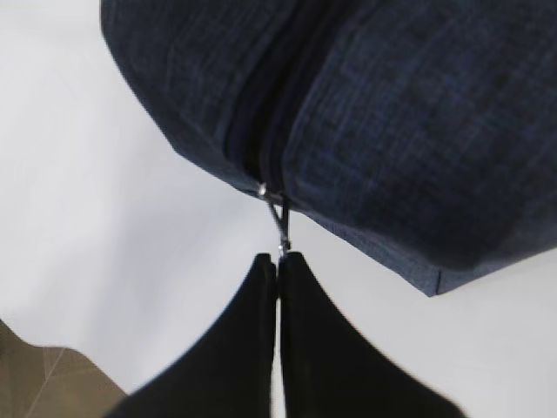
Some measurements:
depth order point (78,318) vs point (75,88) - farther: Point (75,88).
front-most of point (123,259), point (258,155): Point (258,155).
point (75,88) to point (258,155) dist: 12.6in.
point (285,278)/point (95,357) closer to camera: Point (285,278).
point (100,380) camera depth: 11.7in.
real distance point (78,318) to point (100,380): 1.9in.
